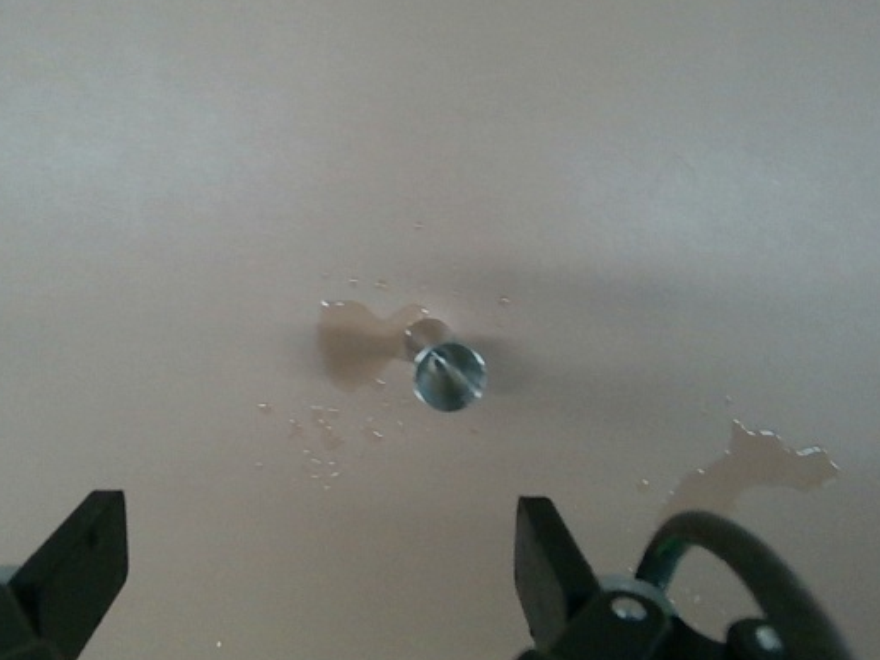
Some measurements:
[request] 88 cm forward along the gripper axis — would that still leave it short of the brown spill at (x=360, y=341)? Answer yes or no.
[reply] No
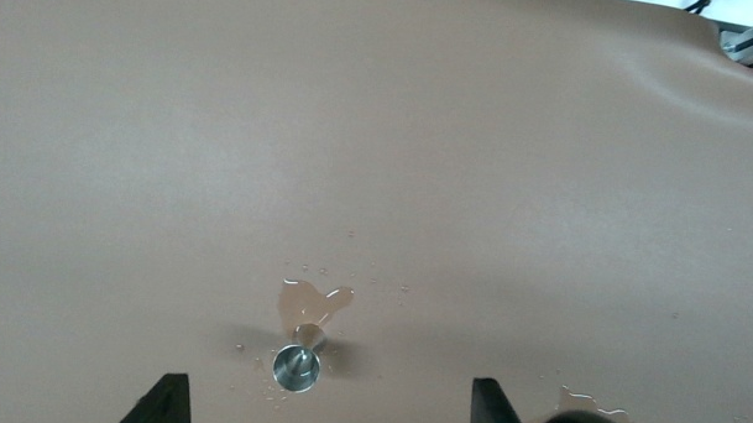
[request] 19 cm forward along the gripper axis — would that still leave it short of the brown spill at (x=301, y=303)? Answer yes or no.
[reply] Yes
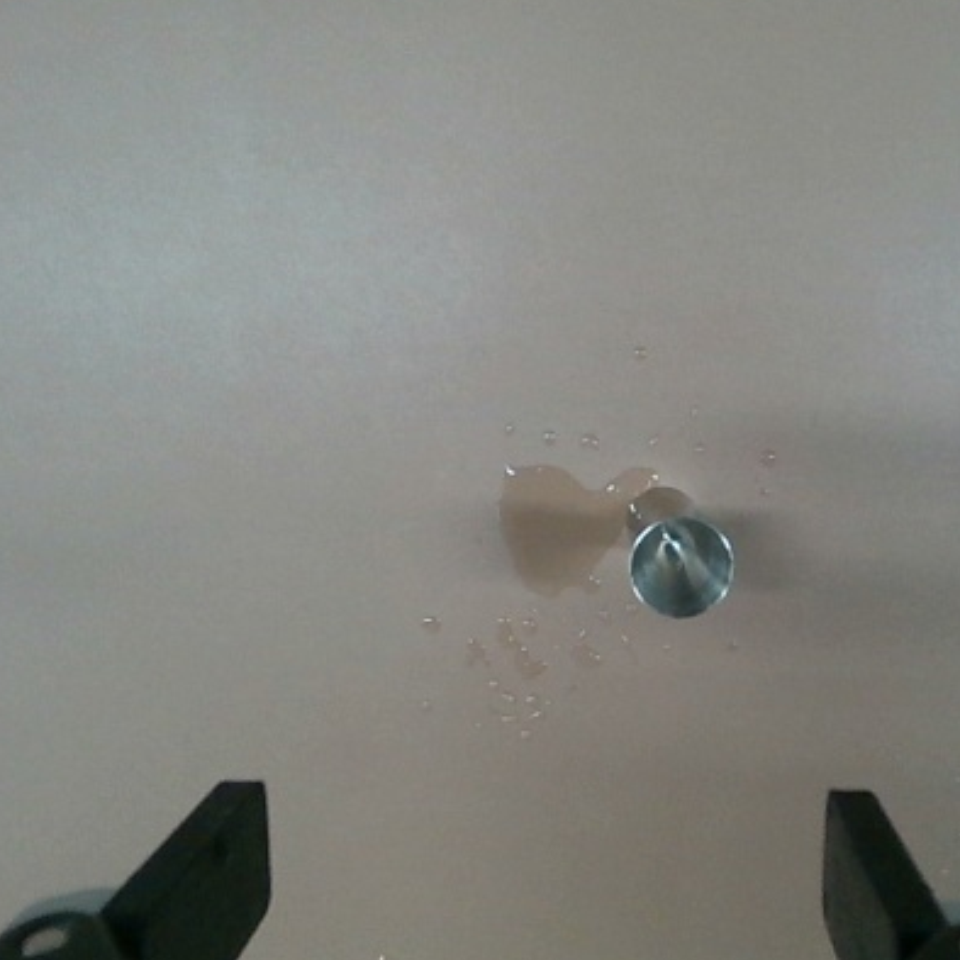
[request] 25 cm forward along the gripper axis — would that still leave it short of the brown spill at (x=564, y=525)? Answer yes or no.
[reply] Yes
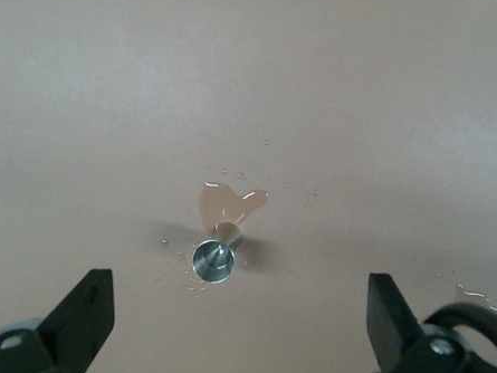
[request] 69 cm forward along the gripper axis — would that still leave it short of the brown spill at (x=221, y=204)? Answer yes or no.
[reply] No
